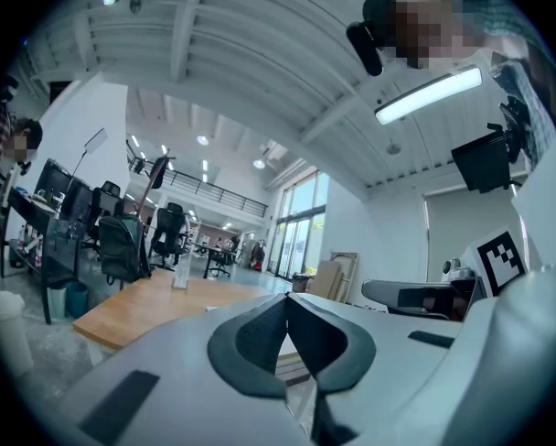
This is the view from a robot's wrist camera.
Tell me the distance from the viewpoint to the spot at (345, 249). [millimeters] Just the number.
2904

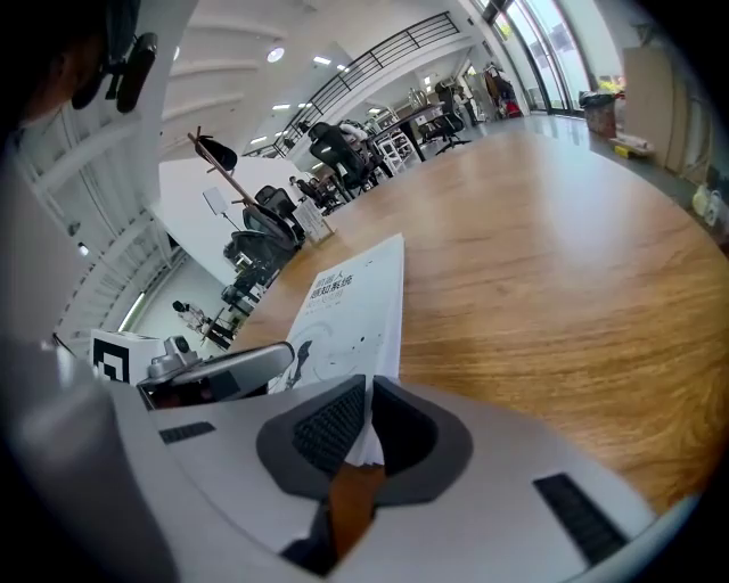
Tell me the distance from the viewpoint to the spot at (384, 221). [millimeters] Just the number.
365

